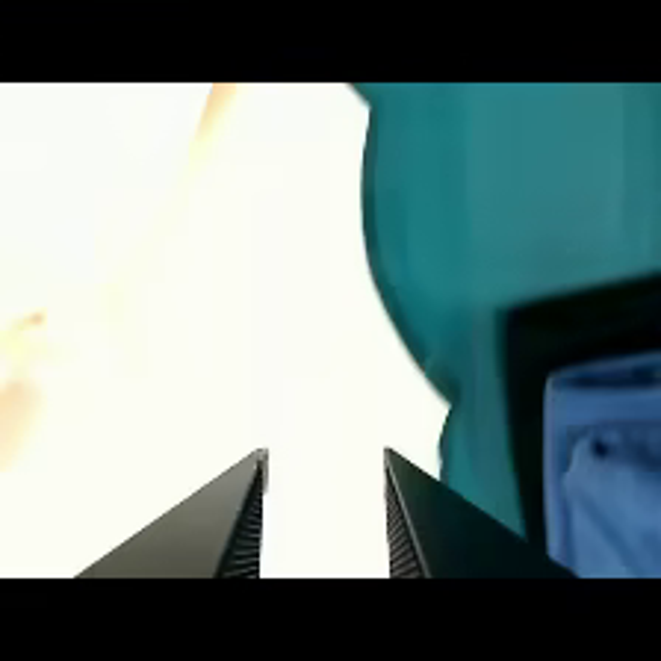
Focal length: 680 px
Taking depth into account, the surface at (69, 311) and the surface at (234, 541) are 9.7 inches apart.
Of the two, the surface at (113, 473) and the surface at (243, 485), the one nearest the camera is the surface at (243, 485).
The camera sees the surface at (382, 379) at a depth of 13.5 inches.
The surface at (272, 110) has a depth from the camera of 12.8 inches.
